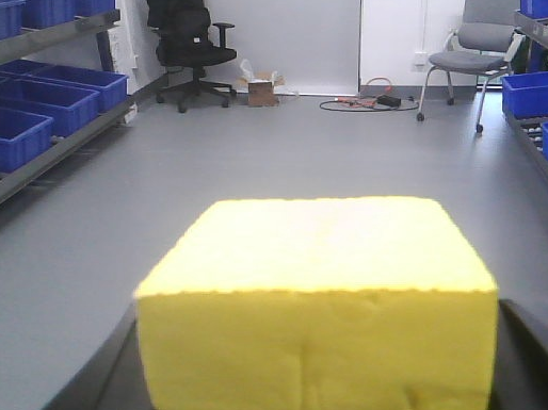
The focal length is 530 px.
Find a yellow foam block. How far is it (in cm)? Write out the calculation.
Location: (318, 329)
Edges: (139, 331), (496, 331)
Apparent span = 496 - 139 = 357 px
Physical span ~ 5.2 cm
Distance = focal length * physical span / apparent span = 530 * 5.2 / 357 = 7.7 cm
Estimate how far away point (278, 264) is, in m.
0.08
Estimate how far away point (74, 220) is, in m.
2.36
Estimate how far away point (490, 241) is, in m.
2.13
